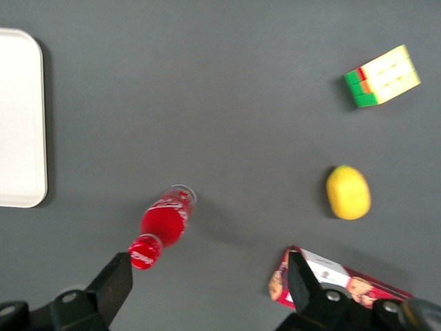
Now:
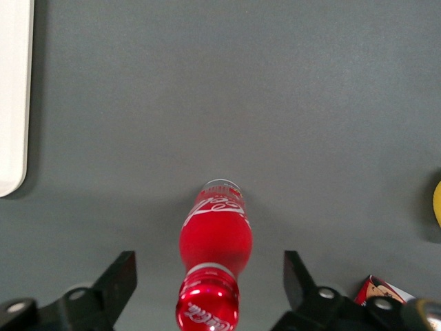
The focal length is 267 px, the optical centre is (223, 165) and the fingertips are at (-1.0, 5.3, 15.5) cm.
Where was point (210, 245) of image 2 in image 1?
[151, 226]
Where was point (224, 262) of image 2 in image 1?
[157, 234]
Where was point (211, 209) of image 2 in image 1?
[157, 206]
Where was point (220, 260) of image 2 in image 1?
[156, 233]
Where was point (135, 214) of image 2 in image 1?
[122, 211]
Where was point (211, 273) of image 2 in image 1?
[147, 239]
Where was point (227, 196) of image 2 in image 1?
[172, 197]
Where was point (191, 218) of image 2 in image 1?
[147, 211]
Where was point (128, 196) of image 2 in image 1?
[117, 199]
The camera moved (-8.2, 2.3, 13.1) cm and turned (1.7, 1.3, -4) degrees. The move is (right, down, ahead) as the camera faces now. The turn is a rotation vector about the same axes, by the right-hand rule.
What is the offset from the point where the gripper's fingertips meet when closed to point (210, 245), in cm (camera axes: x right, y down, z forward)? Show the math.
Same point in image 1: (151, 226)
Lens distortion: small
With the camera's turn undone = (151, 226) rotated by (-1.7, -1.3, 4) degrees = (140, 229)
Disparity in x = 140 − 210 = -70 px
Pixels from centre = 140 − 223 = -83 px
Depth = (focal length × move right − pixels from centre × move ahead) ÷ disparity = (267 × (-8.2) − (-83) × 13.1) ÷ (-70) = (-2189.4 − (-1087.3)) ÷ (-70) = -1102.1 ÷ (-70) = 15.7 cm
Right of the camera = (x − centre x) × depth ÷ focal length = (210 − 223) × 15.7 ÷ 267 = -0.8 cm
Down from the camera = (y − centre y) × depth ÷ focal length = (245 − 165) × 15.7 ÷ 267 = 4.7 cm
Offset = (right, down, depth) − fingertips = (-0.8, 4.7, 15.7) − (-1.0, 5.3, 15.5) = (0.2, -0.6, 0.2) cm
Between the fingers? yes
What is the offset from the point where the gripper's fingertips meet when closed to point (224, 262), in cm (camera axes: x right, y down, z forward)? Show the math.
Same point in image 1: (157, 234)
Lens distortion: small
With the camera's turn undone = (157, 234) rotated by (-1.7, -1.3, 4) degrees = (145, 238)
Disparity in x = 145 − 224 = -79 px
Pixels from centre = 145 − 223 = -78 px
Depth = (focal length × move right − pixels from centre × move ahead) ÷ disparity = (267 × (-8.2) − (-78) × 13.1) ÷ (-79) = (-2189.4 − (-1021.8)) ÷ (-79) = -1167.6 ÷ (-79) = 14.8 cm
Right of the camera = (x − centre x) × depth ÷ focal length = (224 − 223) × 14.8 ÷ 267 = 0.1 cm
Down from the camera = (y − centre y) × depth ÷ focal length = (262 − 165) × 14.8 ÷ 267 = 5.4 cm
Offset = (right, down, depth) − fingertips = (0.1, 5.4, 14.8) − (-1.0, 5.3, 15.5) = (1.1, 0.1, -0.7) cm
Between the fingers? yes
